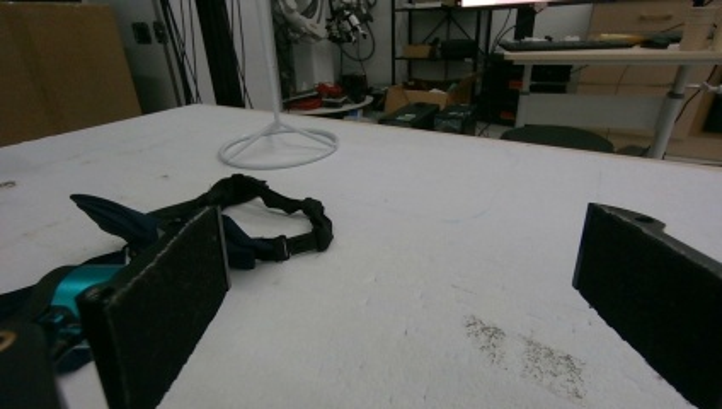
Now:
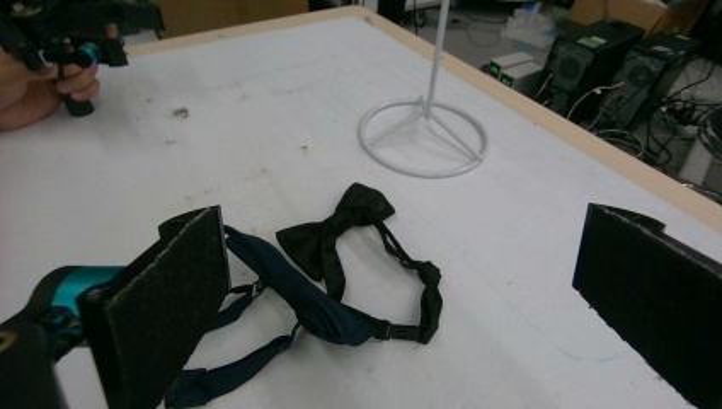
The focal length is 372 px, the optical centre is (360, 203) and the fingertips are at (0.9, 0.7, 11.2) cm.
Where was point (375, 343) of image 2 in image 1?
[276, 265]
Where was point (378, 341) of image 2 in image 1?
[279, 263]
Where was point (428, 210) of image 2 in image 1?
[299, 182]
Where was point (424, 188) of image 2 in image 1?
[291, 172]
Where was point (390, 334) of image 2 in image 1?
[289, 251]
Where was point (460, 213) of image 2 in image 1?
[329, 177]
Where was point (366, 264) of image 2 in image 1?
[251, 223]
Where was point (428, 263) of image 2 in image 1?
[308, 199]
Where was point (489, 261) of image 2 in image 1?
[364, 194]
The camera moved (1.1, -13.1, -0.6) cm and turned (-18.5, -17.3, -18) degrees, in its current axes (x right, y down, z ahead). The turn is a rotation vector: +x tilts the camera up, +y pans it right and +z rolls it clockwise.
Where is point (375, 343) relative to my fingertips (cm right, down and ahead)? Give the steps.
Same point in image 1: (276, 265)
Lens distortion: small
Corrected for the turn = (276, 265) rotated by (18.5, 17.3, 18) degrees = (393, 134)
Disparity in y = 134 - 343 = -209 px
Pixels from centre = 134 - 203 = -69 px
Depth = (focal length · move down - pixels from centre · move ahead) / disparity = (372 · (-13.1) - (-69) · (-0.6)) / (-209) = (-4873.2 - 41.4) / (-209) = -4914.6 / (-209) = 23.5 cm
Right of the camera = (x - centre x) · depth / focal length = (375 - 360) · 23.5 / 372 = 0.9 cm
Down from the camera = (y - centre y) · depth / focal length = (343 - 203) · 23.5 / 372 = 8.8 cm
From the fingertips = (right, down, depth) - fingertips = (0.9, 8.8, 23.5) - (0.9, 0.7, 11.2) = (0.0, 8.1, 12.3) cm
Between the fingers? no
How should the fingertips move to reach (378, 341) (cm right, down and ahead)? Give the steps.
Same point in image 1: (279, 263)
Lens distortion: small
Corrected for the turn = (279, 263) rotated by (18.5, 17.3, 18) degrees = (396, 133)
Disparity in y = 133 - 341 = -208 px
Pixels from centre = 133 - 203 = -70 px
Depth = (focal length · move down - pixels from centre · move ahead) / disparity = (372 · (-13.1) - (-70) · (-0.6)) / (-208) = (-4873.2 - 42) / (-208) = -4915.2 / (-208) = 23.6 cm
Right of the camera = (x - centre x) · depth / focal length = (378 - 360) · 23.6 / 372 = 1.1 cm
Down from the camera = (y - centre y) · depth / focal length = (341 - 203) · 23.6 / 372 = 8.8 cm
From the fingertips = (right, down, depth) - fingertips = (1.1, 8.8, 23.6) - (0.9, 0.7, 11.2) = (0.2, 8.1, 12.4) cm
Between the fingers? no
